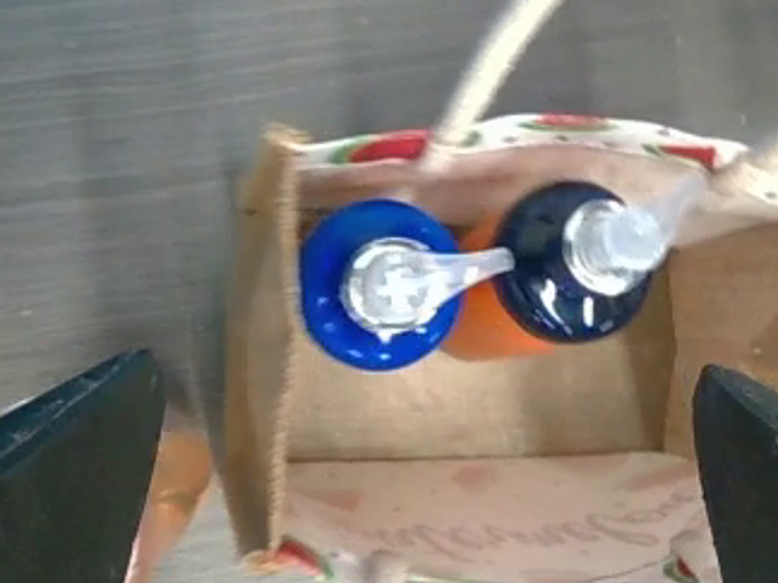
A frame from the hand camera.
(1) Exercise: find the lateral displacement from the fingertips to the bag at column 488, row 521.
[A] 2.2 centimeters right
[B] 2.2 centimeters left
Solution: [A]
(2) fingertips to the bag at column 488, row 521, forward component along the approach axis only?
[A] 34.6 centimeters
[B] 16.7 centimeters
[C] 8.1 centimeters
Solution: [C]
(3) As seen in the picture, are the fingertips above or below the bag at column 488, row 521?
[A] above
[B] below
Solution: [A]
